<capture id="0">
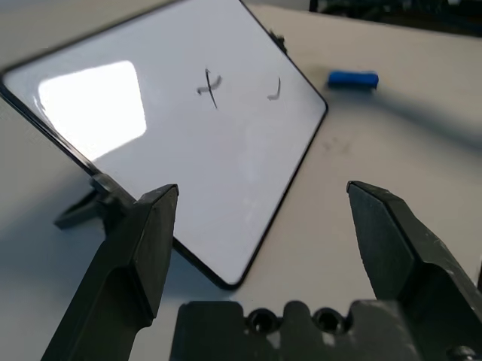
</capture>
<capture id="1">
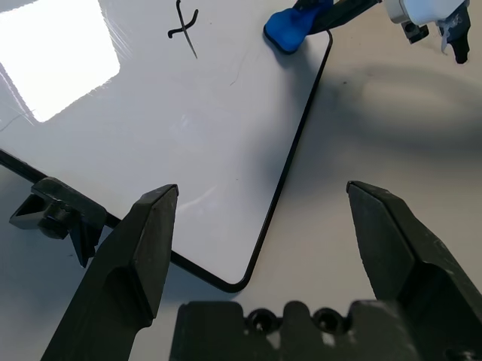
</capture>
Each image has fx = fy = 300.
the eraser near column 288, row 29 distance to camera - 11.7 cm
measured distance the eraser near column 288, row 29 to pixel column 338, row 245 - 8.5 cm
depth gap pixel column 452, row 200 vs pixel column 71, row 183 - 4.1 cm
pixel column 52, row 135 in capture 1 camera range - 6.0 cm
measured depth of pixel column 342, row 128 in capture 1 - 12.0 cm
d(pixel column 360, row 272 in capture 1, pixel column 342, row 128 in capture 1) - 5.9 cm
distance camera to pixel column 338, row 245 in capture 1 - 9.2 cm
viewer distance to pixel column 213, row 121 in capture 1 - 8.9 cm
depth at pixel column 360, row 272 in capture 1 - 8.7 cm
